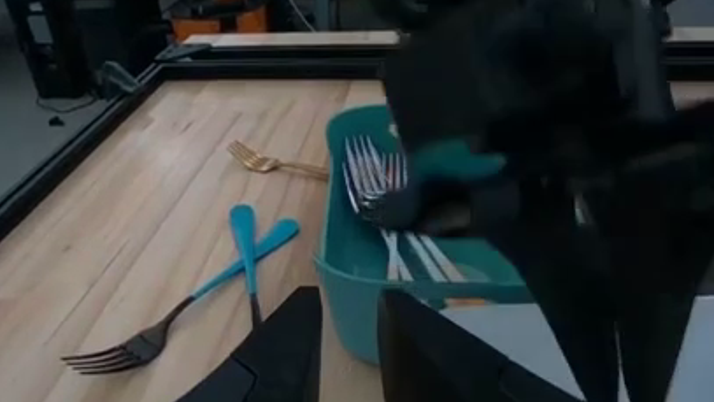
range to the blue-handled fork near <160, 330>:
14.1 inches.
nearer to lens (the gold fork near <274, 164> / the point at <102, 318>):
The point at <102, 318>.
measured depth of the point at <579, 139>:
7.3 inches.
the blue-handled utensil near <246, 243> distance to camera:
17.0 inches.
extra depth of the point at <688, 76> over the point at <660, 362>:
18.7 inches.
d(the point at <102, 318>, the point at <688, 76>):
25.5 inches.
